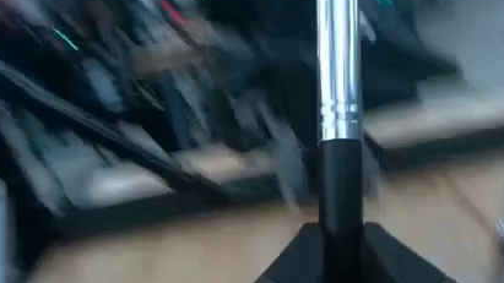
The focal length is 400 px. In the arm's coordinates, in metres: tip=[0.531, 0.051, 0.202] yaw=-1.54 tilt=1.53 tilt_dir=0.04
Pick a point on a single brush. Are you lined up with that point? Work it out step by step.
Single brush: at (336, 109)
Spot straight below the gripper: (337, 251)
Error right in the image ≈ 0.004 m
Error up in the image ≈ 0.006 m
Image right, in the arm's axes = (cos(yaw), sin(yaw)) = (cos(-1.54), sin(-1.54)) = (0.031, -1.000)
Image up, in the arm's axes = (-sin(yaw), cos(yaw)) = (1.000, 0.031)
Move = error right × image right + error up × image up = 0.004 × (0.031, -1.000) + 0.006 × (1.000, 0.031) = (0.006, -0.004) m
Target = tip + move = (0.531, 0.051) + (0.006, -0.004) = (0.537, 0.047) m
Length of the move = √(0.006² + (-0.004)²) = 0.007 m
Lined up (within 0.02 m)? 0.007 < 0.02, so yes
